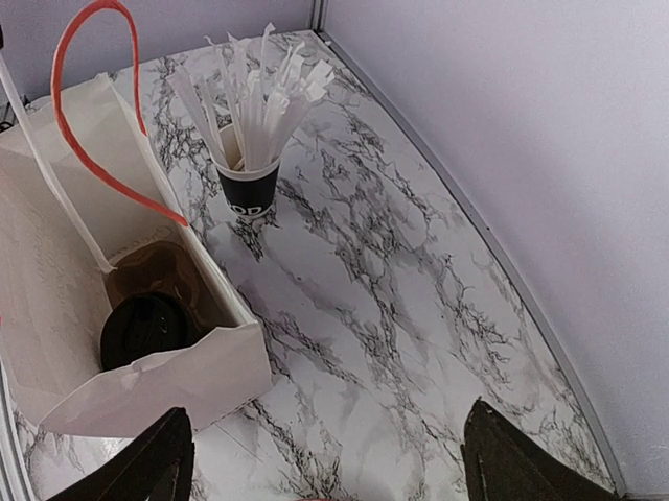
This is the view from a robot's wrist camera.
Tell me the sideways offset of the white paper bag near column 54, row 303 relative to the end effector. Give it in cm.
left: 19.8 centimeters
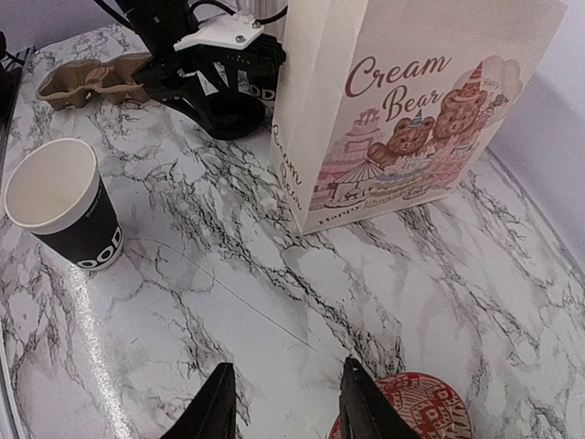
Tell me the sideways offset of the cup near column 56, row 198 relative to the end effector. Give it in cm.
left: 21.8 centimeters
